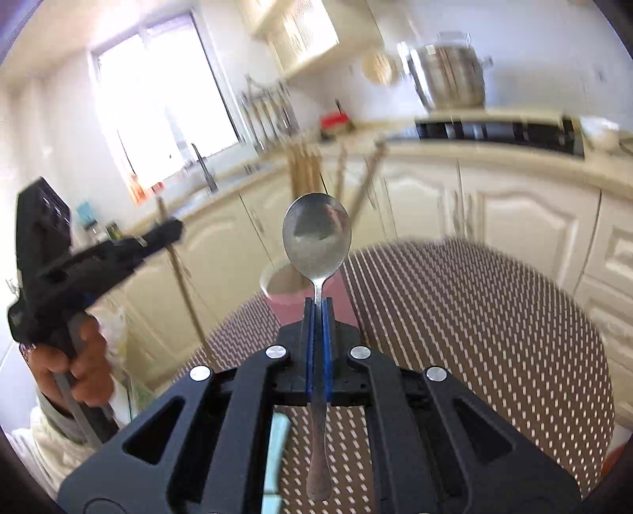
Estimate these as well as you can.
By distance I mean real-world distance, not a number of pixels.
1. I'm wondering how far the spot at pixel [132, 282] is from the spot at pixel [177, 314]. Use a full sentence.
The spot at pixel [177, 314] and the spot at pixel [132, 282] are 28.3 centimeters apart.
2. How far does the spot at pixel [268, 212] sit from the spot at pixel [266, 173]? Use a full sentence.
The straight-line distance between the spot at pixel [266, 173] and the spot at pixel [268, 212] is 18.7 centimeters.
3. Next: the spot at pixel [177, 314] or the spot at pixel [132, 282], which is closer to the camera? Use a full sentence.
Comparing the spot at pixel [177, 314] with the spot at pixel [132, 282], the nearer to the camera is the spot at pixel [132, 282].
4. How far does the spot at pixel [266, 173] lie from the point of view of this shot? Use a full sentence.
The estimated depth of the spot at pixel [266, 173] from the camera is 109.0 centimeters.
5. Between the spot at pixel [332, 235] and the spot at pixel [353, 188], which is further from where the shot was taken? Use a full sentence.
Out of the spot at pixel [353, 188] and the spot at pixel [332, 235], the one further from the camera is the spot at pixel [353, 188].
